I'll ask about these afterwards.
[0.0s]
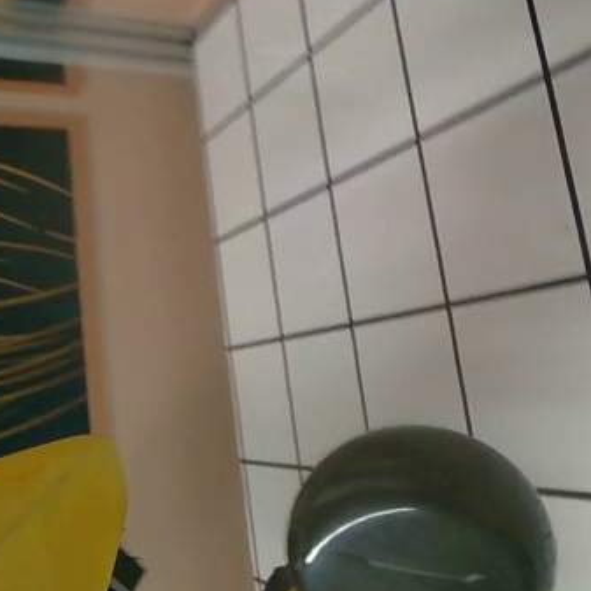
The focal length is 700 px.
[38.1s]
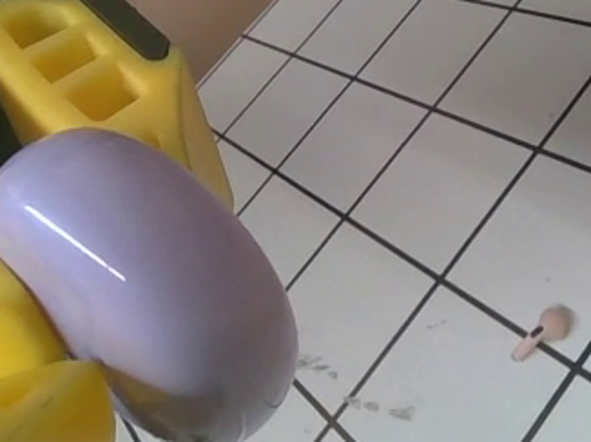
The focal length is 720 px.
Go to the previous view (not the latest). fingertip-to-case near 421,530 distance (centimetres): 3.2
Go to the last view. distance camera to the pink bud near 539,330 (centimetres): 35.9
